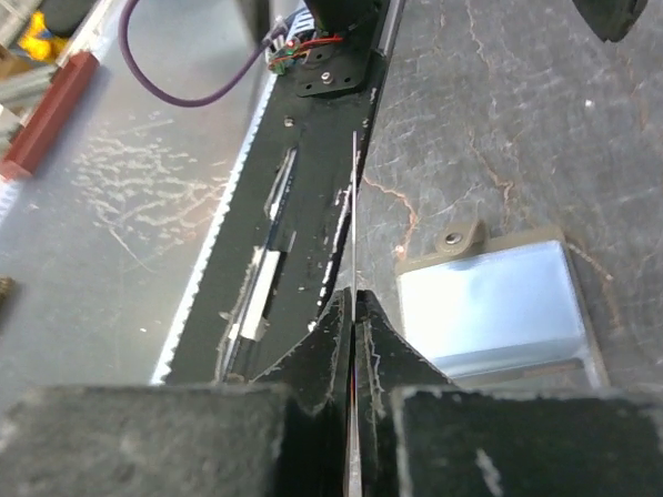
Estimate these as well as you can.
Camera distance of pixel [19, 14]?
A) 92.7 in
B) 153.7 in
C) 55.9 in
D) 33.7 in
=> B)
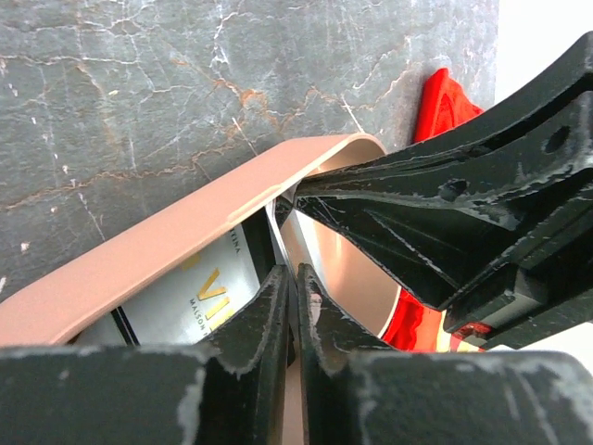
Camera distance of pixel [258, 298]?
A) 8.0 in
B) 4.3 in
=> B)
